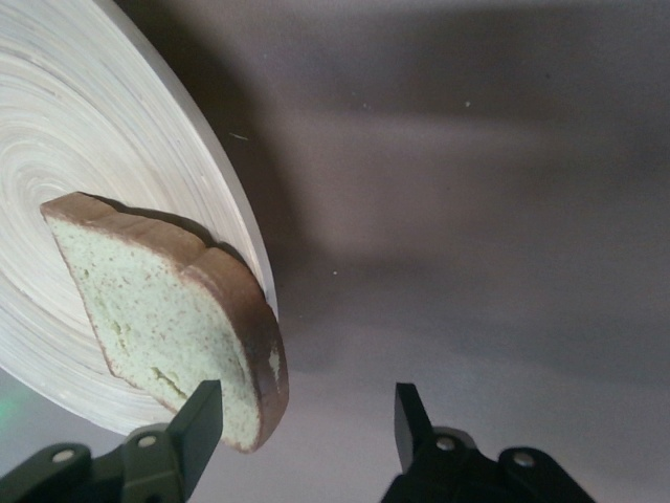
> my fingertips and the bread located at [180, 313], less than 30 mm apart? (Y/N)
N
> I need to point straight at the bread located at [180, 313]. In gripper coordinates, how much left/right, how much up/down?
54 mm to the left / 34 mm up
